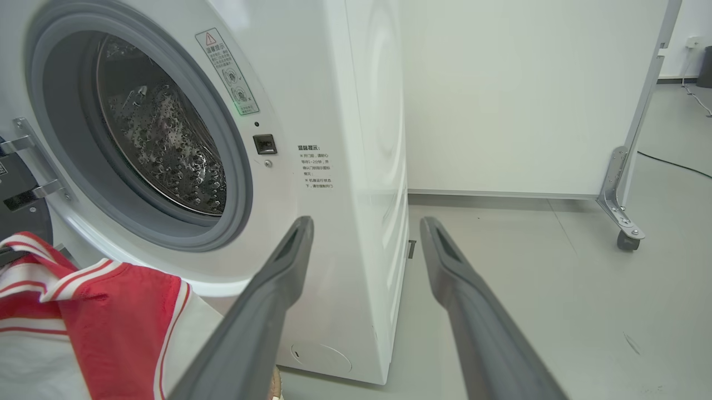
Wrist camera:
Query: checking depth order, the surface at x=243, y=194 or the surface at x=600, y=52 nearer the camera?
Result: The surface at x=243, y=194
Query: The surface at x=495, y=195 and the surface at x=443, y=91: which one is nearer to the camera?
Result: The surface at x=443, y=91
Query: Give me the range from the camera to the caster at x=626, y=239. In millimetres, please. No need to be exact. Say it as you would aloud.
Result: Six hundred eighty-five millimetres
Query: From the camera, how far is the surface at x=429, y=160, in millimetres? No need to be exact. Say it as you would aloud.
Result: Eight hundred seventy millimetres
Query: Is it the case that the surface at x=267, y=47 lies farther from the camera than the surface at x=586, y=248? Answer yes or no.
Result: No
Query: The caster at x=626, y=239 from the surface at x=495, y=195, distance, in millimetres? No need to be exact. Say it as you would aloud.
Result: Three hundred fifty millimetres
